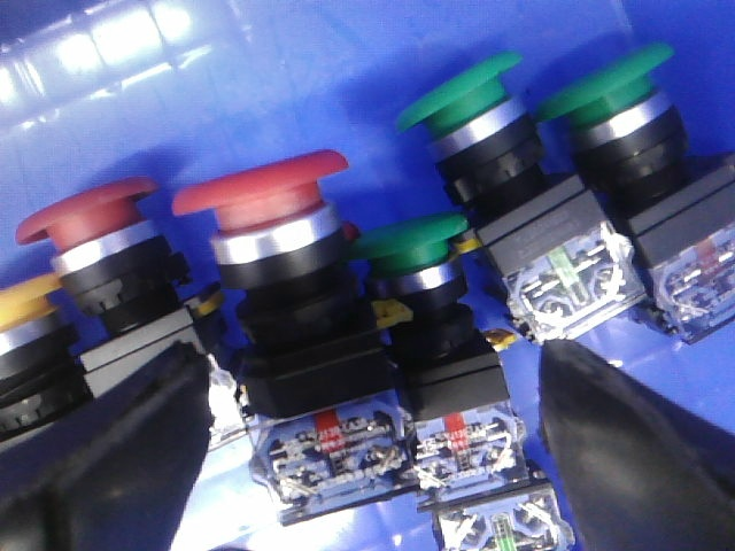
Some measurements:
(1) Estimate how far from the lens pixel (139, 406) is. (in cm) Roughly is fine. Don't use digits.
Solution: Nine centimetres
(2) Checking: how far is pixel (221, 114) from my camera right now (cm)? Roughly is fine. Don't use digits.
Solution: Seventeen centimetres
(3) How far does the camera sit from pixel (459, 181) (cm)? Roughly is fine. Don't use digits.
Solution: Fifteen centimetres
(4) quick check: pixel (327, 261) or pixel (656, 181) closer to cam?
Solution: Pixel (327, 261)
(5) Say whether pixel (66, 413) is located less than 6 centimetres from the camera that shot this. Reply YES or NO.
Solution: NO
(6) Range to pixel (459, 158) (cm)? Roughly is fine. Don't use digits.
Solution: Fifteen centimetres
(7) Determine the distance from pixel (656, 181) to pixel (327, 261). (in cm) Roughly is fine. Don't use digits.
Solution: Nine centimetres
